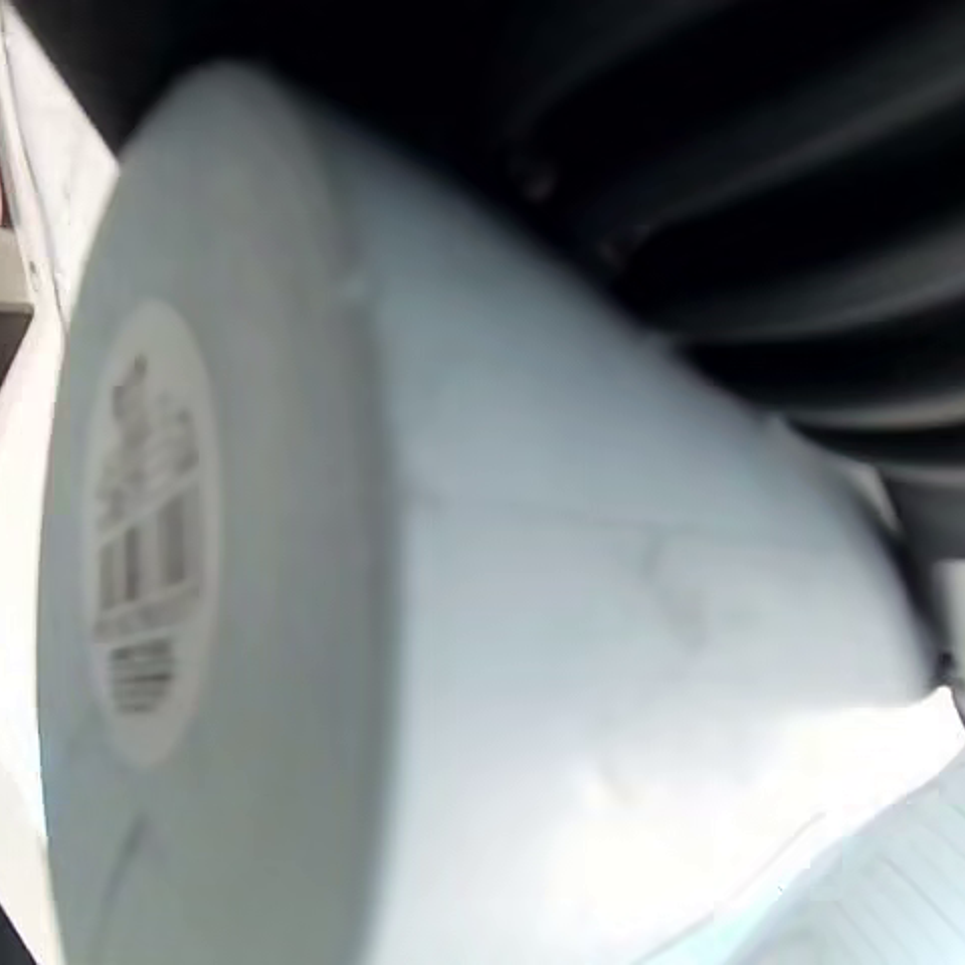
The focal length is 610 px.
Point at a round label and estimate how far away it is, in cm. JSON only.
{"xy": [149, 547], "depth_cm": 6.8}
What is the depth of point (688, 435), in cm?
6.1
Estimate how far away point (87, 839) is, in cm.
7.7
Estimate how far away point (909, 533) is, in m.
0.071
